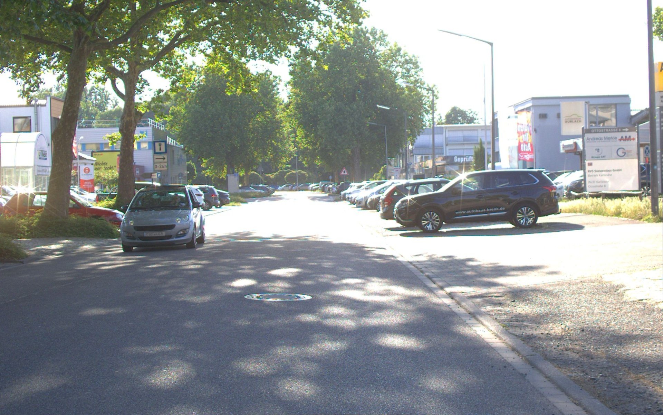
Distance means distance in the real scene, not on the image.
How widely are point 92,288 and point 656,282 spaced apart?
311 inches

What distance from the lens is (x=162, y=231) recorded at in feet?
88.7

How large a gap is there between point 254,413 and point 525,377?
2.53 m

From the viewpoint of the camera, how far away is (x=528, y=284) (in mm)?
16582

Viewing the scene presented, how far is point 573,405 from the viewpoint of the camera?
8318 mm

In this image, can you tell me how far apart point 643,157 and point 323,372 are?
49495mm

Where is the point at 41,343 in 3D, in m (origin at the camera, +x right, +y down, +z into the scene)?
(-2.79, 1.35, 11.46)

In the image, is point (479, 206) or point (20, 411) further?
point (479, 206)

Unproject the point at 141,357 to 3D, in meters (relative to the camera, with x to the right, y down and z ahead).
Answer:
(-1.66, 1.35, 10.43)

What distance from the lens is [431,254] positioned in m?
23.6

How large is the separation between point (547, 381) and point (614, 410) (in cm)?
128

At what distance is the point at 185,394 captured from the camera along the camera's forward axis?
28.6 ft

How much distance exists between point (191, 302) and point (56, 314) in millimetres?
1698

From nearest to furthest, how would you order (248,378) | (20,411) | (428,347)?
1. (20,411)
2. (248,378)
3. (428,347)

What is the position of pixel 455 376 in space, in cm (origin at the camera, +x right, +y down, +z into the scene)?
(103, 139, 957)

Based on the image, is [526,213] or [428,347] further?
[526,213]

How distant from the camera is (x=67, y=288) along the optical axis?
17298 millimetres

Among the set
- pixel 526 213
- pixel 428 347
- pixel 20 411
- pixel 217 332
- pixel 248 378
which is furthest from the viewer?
pixel 526 213

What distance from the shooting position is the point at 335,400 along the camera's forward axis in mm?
8468

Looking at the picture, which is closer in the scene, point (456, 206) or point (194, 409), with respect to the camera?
point (194, 409)

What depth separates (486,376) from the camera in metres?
9.57

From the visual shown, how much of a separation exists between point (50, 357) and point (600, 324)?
218 inches

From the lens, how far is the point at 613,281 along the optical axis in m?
16.1
